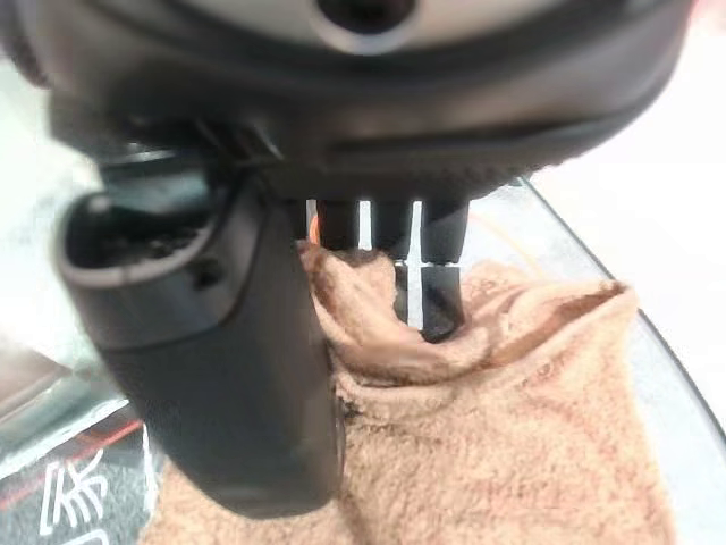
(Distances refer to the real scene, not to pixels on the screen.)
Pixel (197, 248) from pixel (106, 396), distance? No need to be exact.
~0.19 metres
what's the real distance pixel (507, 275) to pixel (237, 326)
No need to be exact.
approx 0.14 metres
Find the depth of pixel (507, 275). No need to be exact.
Around 0.16 metres.
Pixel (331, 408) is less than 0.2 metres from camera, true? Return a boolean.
True
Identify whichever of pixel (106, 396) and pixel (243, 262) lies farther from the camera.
I'd go with pixel (106, 396).
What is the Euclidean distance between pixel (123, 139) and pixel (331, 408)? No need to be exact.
Looks like 0.07 metres.
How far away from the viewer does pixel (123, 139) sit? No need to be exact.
About 0.05 metres from the camera.
